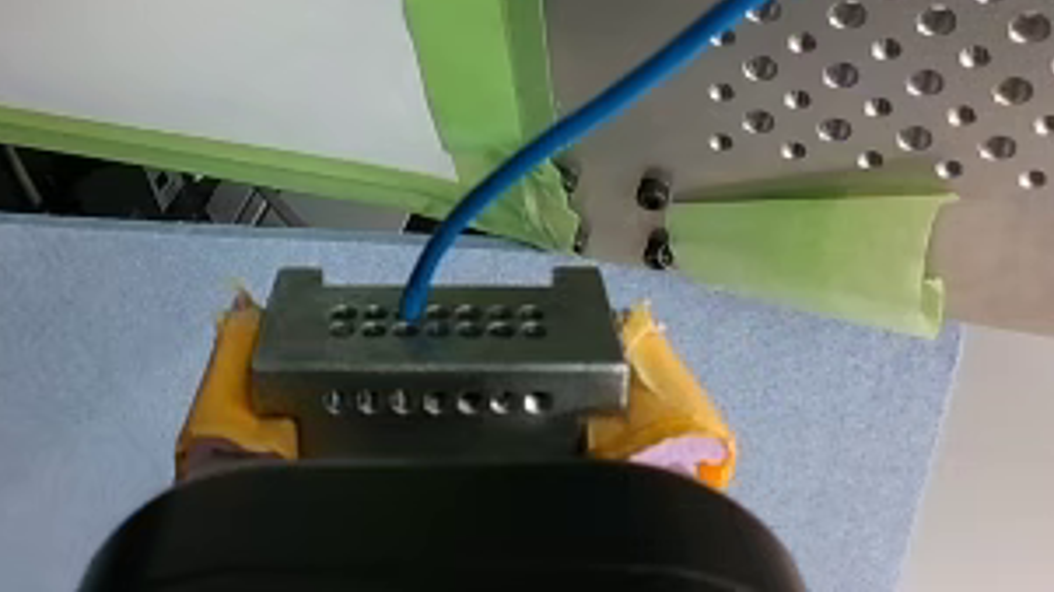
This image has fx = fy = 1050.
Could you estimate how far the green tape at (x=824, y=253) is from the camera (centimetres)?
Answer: about 32.3 cm
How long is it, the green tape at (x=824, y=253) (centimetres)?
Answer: about 7.8 cm
